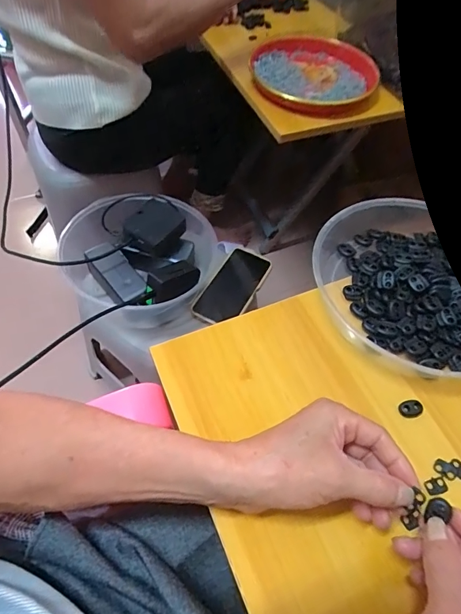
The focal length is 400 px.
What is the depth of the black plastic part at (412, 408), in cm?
37.2
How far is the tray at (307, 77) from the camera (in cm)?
71.4
